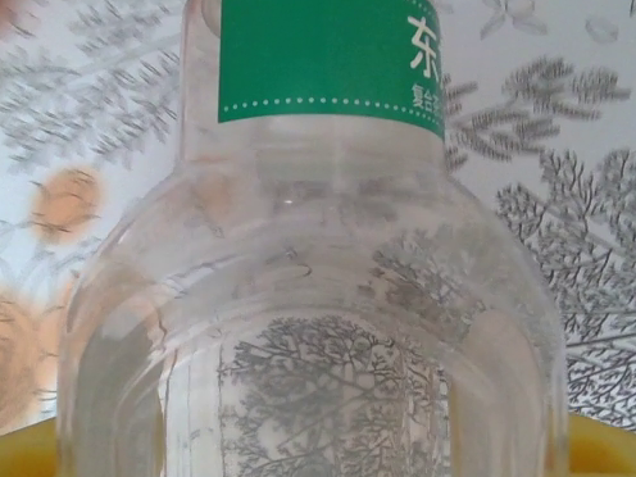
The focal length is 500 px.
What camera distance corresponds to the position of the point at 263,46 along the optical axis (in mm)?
84

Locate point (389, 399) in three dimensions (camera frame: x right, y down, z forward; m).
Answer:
(0.019, 0.043, 0.137)

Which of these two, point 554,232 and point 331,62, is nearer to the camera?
point 331,62

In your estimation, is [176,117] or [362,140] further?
[176,117]

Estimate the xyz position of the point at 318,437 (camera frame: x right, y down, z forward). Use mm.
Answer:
(0, 54, 137)

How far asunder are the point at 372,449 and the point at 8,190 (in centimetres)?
13.5

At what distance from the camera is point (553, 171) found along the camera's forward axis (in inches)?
5.57

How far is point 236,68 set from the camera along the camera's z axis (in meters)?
0.09

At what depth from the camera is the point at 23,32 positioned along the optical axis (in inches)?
6.30

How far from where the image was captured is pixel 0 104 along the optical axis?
0.516ft

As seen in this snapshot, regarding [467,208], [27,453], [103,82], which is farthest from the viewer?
[103,82]

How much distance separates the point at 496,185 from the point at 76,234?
0.12 m

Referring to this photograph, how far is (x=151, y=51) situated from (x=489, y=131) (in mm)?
107

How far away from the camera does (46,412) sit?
0.14 metres

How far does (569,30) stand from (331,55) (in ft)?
0.33

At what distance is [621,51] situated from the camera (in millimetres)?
144

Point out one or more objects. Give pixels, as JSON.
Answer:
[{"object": "clear green-label bottle", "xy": [318, 300]}]

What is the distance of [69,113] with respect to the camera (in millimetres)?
155
